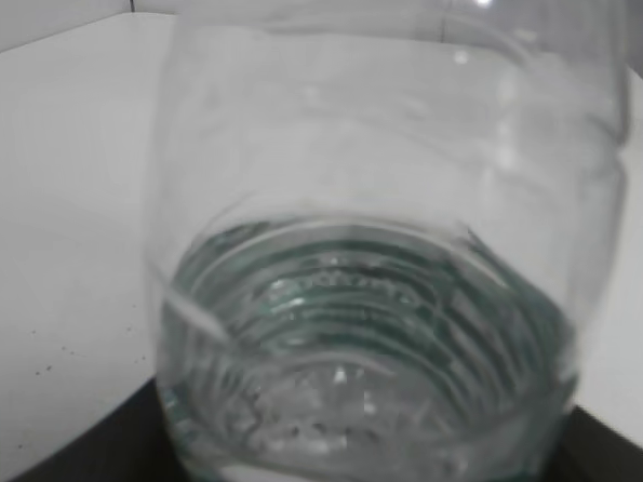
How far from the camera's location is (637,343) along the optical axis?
0.20m

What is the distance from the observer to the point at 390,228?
263 mm

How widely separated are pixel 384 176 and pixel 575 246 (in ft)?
0.36

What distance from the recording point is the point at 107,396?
0.17m

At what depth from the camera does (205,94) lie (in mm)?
402

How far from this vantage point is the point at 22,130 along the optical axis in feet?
1.14

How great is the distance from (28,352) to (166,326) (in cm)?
4.5

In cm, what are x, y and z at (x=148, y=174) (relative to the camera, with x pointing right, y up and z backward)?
(-9.7, 3.8, -30.0)

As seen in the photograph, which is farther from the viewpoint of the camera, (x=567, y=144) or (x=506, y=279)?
(x=567, y=144)

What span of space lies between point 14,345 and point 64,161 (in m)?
0.15

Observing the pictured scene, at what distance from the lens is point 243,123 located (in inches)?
14.42

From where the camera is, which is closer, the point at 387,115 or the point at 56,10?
the point at 387,115

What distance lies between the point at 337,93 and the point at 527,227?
199mm

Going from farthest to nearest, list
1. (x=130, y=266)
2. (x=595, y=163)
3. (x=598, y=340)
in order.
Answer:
(x=595, y=163)
(x=130, y=266)
(x=598, y=340)

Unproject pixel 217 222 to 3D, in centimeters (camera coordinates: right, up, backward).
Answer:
(-5.1, 0.9, -26.1)

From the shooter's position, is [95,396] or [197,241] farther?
[197,241]

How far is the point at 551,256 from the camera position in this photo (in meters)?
0.25

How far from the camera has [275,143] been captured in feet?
1.13

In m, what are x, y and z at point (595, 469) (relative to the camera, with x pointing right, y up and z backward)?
(0.036, -0.029, -0.070)

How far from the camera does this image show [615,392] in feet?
0.60

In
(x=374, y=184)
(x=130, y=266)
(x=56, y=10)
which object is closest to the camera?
(x=130, y=266)

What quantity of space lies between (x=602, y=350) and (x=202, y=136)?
0.26 meters

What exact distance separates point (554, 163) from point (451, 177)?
0.251 feet
